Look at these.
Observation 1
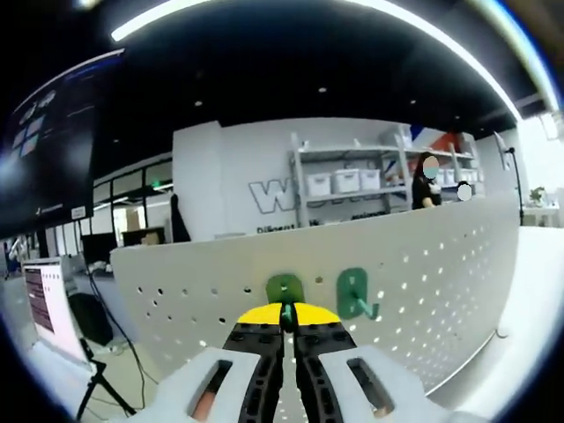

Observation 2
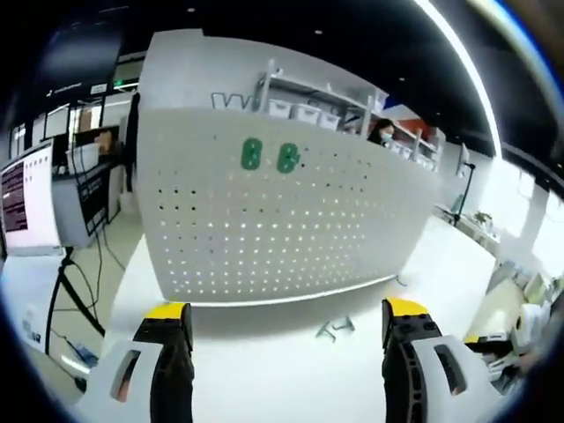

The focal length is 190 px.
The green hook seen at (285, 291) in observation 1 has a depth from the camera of 12 centimeters.
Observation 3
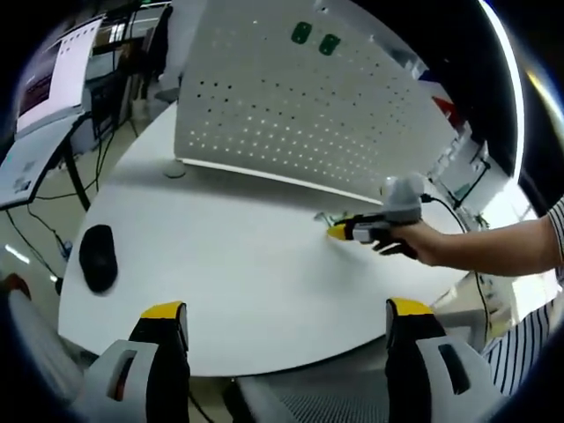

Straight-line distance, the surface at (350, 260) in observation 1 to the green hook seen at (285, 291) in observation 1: 5 centimeters.
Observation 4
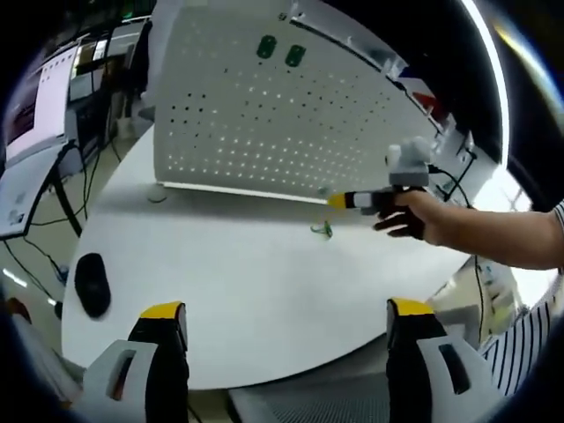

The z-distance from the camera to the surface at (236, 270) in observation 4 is 29 centimeters.
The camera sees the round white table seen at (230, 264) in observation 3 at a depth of 26 centimeters.
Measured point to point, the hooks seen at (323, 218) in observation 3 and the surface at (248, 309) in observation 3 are 26 centimeters apart.
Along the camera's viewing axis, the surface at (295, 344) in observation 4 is 23 centimeters out.
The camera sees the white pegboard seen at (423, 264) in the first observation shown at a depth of 13 centimeters.
